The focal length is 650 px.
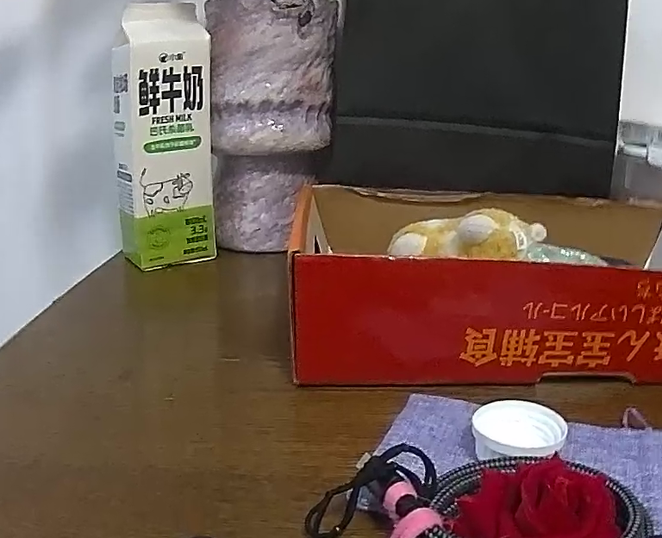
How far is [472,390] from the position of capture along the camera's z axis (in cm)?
33.2

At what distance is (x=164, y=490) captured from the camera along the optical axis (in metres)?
0.250

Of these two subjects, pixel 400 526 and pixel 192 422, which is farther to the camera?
pixel 192 422

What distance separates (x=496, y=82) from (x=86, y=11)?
1.519ft

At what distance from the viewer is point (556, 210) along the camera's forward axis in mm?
534

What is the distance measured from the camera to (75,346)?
0.397m

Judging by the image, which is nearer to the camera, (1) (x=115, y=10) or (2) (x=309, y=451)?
(2) (x=309, y=451)

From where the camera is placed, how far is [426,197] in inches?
20.92

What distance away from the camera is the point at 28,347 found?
15.63 inches

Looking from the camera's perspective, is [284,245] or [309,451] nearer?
[309,451]

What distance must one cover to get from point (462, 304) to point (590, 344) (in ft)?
0.253

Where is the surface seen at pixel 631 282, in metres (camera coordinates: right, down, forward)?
(0.158, 0.003, 0.316)

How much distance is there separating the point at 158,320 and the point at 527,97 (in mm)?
366

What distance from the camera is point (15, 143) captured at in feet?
2.336

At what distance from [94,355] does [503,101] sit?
0.401 m

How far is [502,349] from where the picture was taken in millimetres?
329

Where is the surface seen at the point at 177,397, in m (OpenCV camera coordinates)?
(-0.082, 0.065, 0.328)

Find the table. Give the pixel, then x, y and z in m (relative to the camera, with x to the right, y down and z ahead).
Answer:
(89, 465), at (-0.111, 0.083, 0.266)
